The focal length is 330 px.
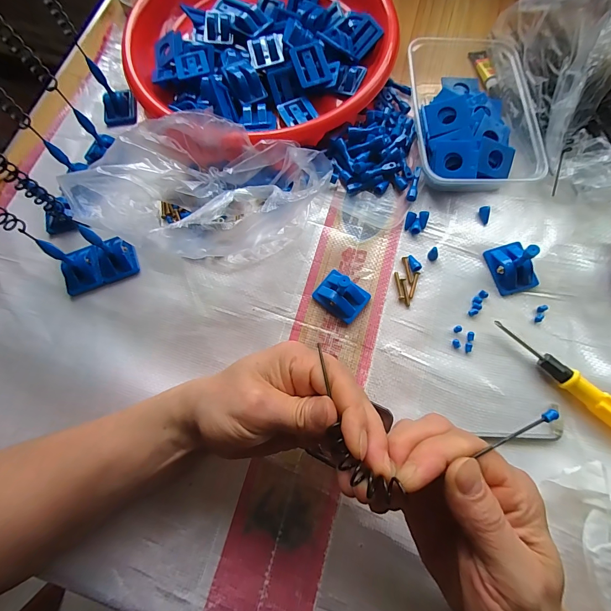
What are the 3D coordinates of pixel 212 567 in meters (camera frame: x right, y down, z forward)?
(-0.069, 0.194, 0.250)

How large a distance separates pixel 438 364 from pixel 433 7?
1.480 ft

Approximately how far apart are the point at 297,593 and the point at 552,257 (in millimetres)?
349

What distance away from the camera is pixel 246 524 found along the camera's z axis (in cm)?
25.5

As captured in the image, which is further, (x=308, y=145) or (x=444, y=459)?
(x=308, y=145)

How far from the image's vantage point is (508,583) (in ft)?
0.51

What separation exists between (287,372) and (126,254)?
0.700 ft

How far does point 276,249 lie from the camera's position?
0.31 m

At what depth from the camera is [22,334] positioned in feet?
0.98

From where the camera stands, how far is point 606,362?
0.28 m

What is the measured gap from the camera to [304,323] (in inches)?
11.75

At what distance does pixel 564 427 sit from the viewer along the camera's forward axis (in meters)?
0.27

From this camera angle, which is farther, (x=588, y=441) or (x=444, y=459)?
(x=588, y=441)

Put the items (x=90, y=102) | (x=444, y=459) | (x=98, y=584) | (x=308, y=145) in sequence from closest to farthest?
(x=444, y=459)
(x=98, y=584)
(x=308, y=145)
(x=90, y=102)

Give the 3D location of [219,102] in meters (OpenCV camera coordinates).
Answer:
(-0.086, -0.201, 0.313)

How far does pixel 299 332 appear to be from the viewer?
29.6 cm

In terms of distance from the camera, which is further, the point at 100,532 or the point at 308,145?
the point at 308,145

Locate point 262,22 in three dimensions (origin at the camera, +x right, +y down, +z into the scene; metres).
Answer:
(-0.049, -0.322, 0.358)

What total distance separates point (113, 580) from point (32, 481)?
10.5cm

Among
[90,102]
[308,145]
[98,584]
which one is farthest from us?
[90,102]

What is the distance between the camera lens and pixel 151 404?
0.748 ft

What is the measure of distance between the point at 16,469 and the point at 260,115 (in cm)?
35.4

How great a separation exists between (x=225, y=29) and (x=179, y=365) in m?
0.38
